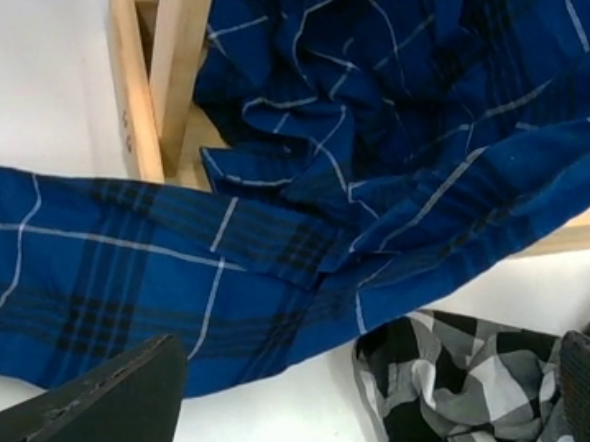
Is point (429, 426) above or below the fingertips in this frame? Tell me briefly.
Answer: In the frame, point (429, 426) is below the fingertips.
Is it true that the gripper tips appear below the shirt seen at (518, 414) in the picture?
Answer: No.
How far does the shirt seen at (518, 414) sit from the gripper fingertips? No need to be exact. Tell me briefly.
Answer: About 319 millimetres.
